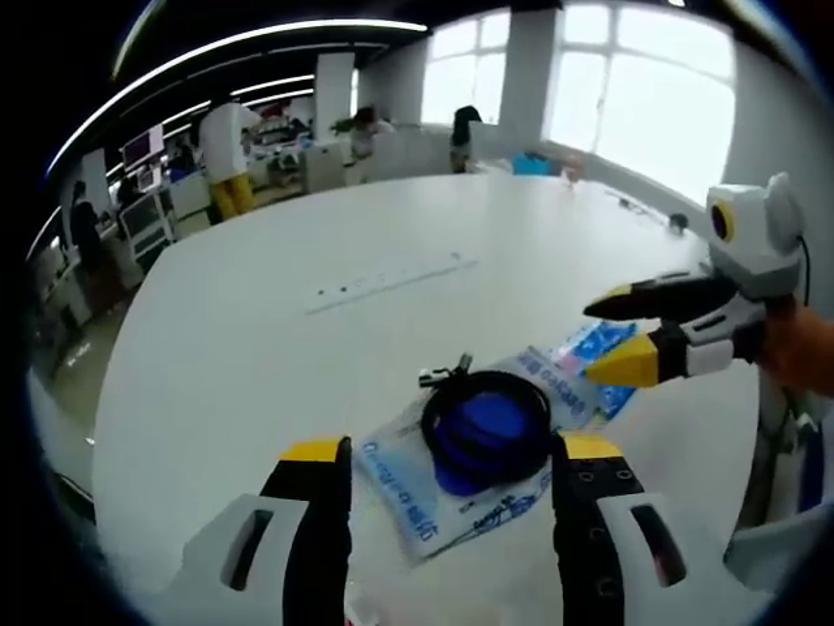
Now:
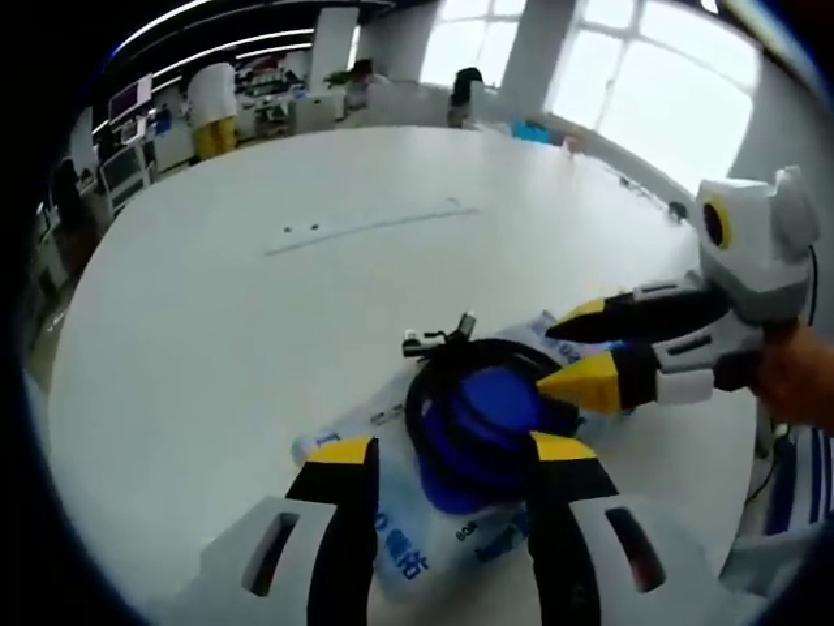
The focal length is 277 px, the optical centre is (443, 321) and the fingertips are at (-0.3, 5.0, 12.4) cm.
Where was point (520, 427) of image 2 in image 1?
[512, 435]
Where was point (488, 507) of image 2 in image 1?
[483, 491]
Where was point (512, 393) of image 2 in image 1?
[505, 410]
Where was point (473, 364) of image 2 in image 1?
[472, 391]
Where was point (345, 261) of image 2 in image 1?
[369, 318]
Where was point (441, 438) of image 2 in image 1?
[448, 443]
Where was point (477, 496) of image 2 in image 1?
[475, 482]
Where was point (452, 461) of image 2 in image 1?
[455, 456]
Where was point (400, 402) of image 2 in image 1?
[418, 419]
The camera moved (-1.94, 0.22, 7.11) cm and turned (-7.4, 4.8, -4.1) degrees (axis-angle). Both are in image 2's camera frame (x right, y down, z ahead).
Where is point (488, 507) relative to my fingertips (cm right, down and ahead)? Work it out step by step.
In image 1: (483, 491)
Lens distortion: large, but it mostly cancels out here
With the camera's turn undone = (483, 491) rotated by (7.4, -4.8, 4.1) degrees = (448, 446)
Disparity in y = 446 - 507 = -61 px
Pixels from centre = 446 - 321 = 125 px
Depth = (focal length * move down - pixels from centre * move ahead) / disparity = (277 * 0.22 - 125 * 7.11) / (-61) = (60.94 - 888.75) / (-61) = -827.81 / (-61) = 13.6 cm
Right of the camera: about 2.6 cm
Down from the camera: about 11.0 cm
From the fingertips = (right, down, depth) - fingertips = (2.6, 11.0, 13.6) - (-0.3, 5.0, 12.4) = (2.9, 6.0, 1.2) cm
Between the fingers? no
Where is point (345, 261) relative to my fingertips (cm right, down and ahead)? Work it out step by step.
In image 1: (369, 318)
Lens distortion: too large to triangulate
Depth by eye: about 25.3 cm
Right of the camera: about -9.5 cm
Down from the camera: about -5.9 cm
From the fingertips = (right, down, depth) - fingertips = (-9.5, -5.9, 25.3) - (-0.3, 5.0, 12.4) = (-9.2, -10.9, 12.9) cm
Between the fingers? no
